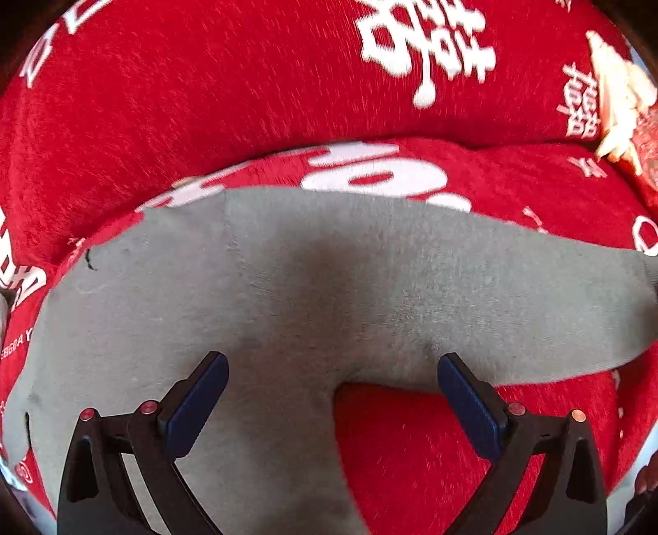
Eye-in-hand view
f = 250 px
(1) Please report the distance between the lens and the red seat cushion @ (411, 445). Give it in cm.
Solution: approximately 11 centimetres
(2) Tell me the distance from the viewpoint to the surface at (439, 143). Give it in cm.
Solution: approximately 26 centimetres
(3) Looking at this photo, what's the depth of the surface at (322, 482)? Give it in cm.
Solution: approximately 10 centimetres
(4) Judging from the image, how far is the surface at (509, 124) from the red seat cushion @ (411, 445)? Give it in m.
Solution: approximately 0.39 metres
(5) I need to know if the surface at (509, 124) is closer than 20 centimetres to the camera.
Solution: nope
